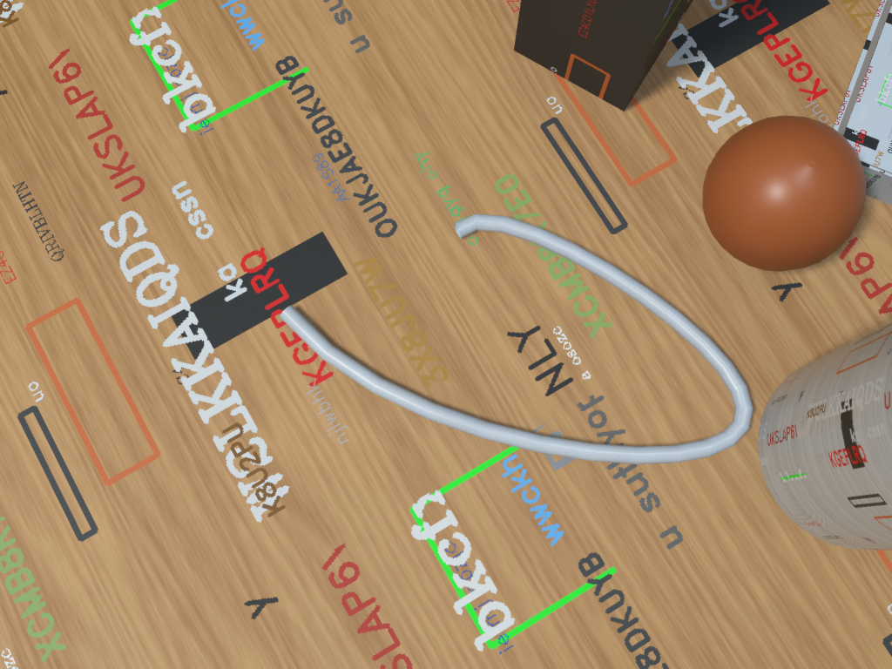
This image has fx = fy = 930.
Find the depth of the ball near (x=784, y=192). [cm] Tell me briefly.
Along the camera's viewing axis, the ball near (x=784, y=192) is 31.8 cm out.

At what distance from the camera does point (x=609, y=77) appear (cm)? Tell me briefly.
From where the picture was taken, point (x=609, y=77) is about 36.5 cm away.

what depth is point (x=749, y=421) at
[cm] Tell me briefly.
In this image, the depth of point (x=749, y=421) is roughly 34.8 cm.

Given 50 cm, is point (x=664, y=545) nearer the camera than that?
Yes

